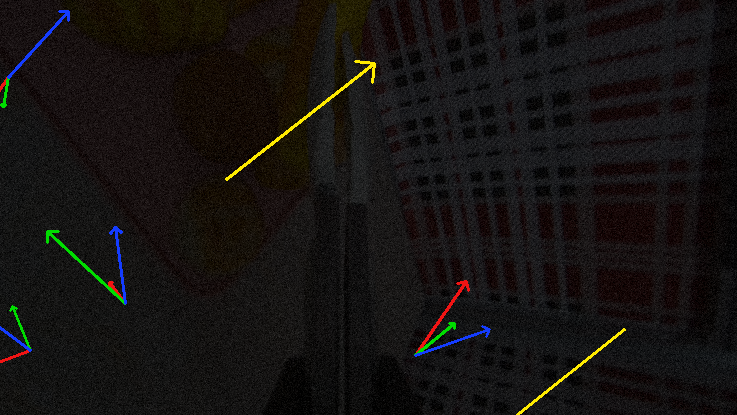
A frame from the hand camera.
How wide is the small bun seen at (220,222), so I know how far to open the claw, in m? 0.073
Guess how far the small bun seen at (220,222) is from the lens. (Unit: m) 0.256
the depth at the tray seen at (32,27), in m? 0.205
